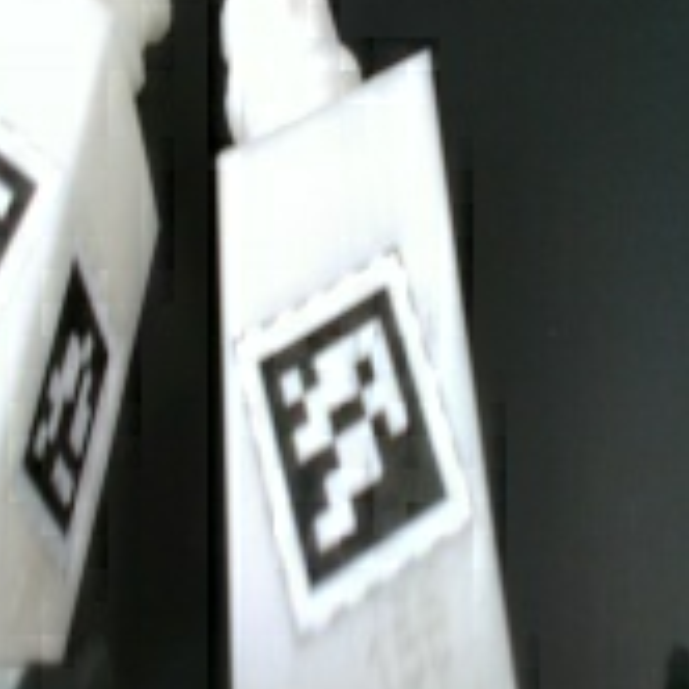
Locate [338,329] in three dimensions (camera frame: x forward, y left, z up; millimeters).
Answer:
(91, 1, 1)

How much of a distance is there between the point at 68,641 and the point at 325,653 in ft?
0.184

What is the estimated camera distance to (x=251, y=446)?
0.285 ft

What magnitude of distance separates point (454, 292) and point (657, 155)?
7.7 cm

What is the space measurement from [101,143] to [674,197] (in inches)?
4.60

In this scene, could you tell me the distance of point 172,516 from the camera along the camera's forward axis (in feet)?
0.391

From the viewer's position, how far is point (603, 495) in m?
0.126

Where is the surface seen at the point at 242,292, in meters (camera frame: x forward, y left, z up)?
(0.092, 0.014, 0.004)

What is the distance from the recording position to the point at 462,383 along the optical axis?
0.296ft

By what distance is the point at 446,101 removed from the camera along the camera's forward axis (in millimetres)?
146

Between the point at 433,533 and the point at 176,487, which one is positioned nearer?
the point at 433,533

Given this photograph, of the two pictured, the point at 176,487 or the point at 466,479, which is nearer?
the point at 466,479

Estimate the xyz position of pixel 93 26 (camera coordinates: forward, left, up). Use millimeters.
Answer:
(103, 39, 28)

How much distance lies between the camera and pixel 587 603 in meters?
0.120

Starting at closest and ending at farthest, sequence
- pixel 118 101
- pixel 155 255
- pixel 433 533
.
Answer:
pixel 433 533 → pixel 118 101 → pixel 155 255

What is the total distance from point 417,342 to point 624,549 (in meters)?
0.057

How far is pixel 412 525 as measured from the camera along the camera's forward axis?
0.278 ft

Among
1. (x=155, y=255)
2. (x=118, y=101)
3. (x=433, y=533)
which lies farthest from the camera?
(x=155, y=255)

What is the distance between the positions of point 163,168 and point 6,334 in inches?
2.04

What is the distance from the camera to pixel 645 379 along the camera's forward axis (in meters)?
0.132

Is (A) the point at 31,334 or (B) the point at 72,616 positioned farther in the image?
(B) the point at 72,616

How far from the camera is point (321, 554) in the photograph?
3.27 inches
